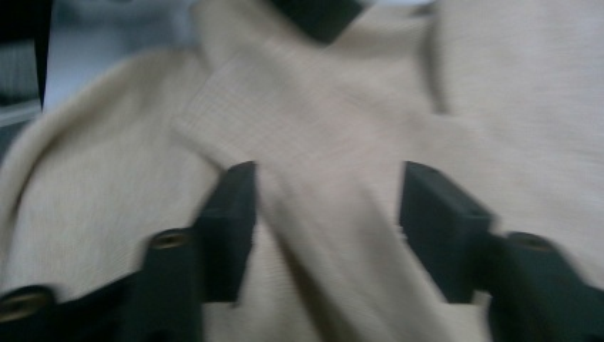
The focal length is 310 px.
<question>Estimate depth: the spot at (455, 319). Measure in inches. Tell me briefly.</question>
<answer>Around 4.2 in.</answer>
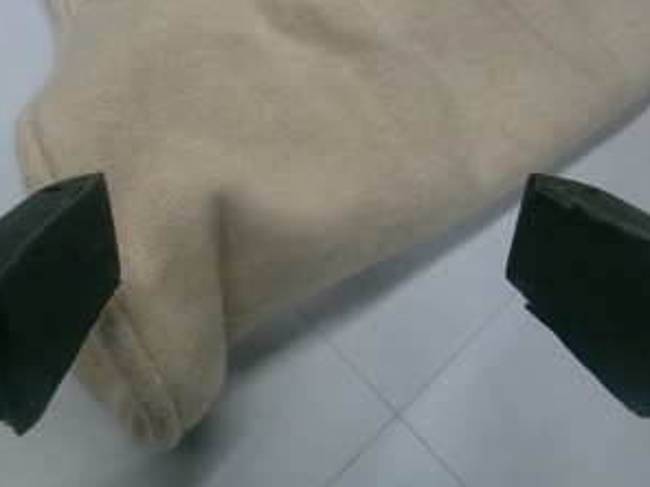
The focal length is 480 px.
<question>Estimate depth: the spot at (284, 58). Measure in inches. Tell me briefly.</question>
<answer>Around 6.1 in.</answer>
